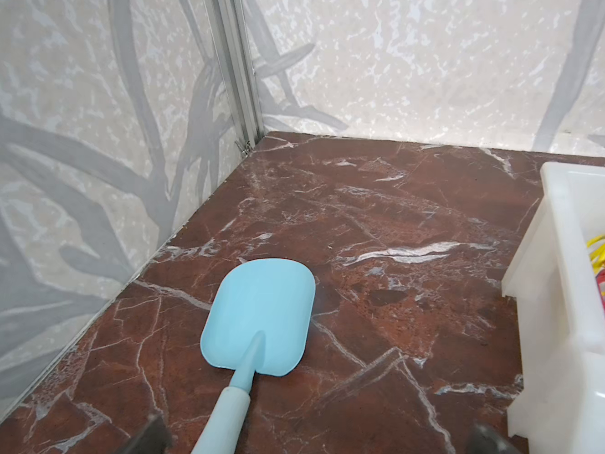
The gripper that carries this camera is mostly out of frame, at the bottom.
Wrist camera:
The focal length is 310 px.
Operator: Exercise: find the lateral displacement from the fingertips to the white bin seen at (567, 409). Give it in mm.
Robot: Right: 98 mm
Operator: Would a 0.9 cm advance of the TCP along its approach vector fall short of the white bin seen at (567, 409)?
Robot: Yes
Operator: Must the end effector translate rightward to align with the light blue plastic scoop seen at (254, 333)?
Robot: No
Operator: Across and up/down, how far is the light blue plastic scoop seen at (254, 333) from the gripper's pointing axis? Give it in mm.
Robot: Left: 38 mm, then down: 39 mm
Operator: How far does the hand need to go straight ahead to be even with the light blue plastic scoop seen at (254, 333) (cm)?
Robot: Around 10.0 cm
